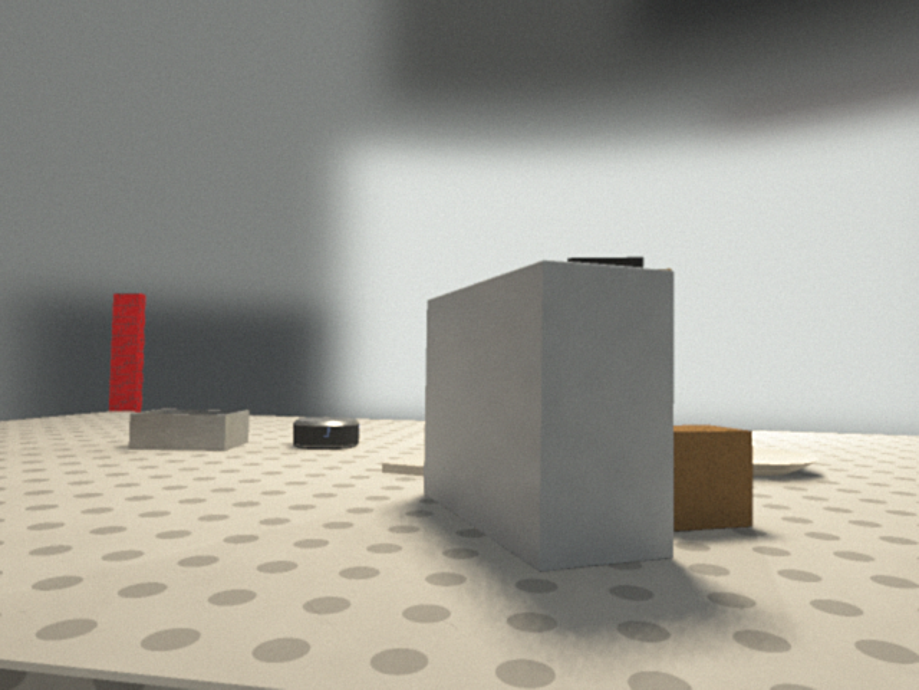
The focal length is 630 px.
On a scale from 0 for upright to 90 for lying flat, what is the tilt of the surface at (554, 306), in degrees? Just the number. 0
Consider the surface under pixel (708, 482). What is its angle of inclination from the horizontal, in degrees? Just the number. 90
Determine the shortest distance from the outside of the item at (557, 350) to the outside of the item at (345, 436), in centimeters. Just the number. 29.0
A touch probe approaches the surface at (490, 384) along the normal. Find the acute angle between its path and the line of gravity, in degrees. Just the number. 90
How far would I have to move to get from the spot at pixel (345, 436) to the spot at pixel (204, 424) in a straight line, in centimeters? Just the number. 16.8
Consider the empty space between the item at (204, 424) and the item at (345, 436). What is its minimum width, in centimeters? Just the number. 6.7
